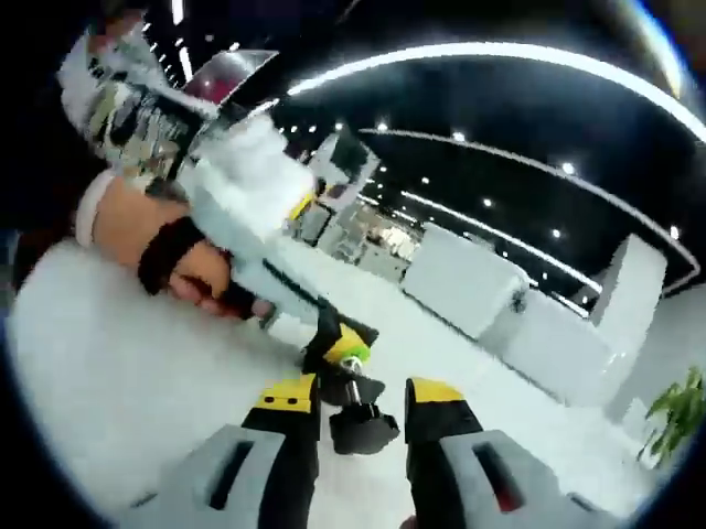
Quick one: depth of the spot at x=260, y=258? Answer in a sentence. It's about 0.143 m away.
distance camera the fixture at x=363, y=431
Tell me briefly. Estimated at 0.095 m.
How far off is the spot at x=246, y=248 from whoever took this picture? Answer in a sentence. I'd estimate 0.129 m.
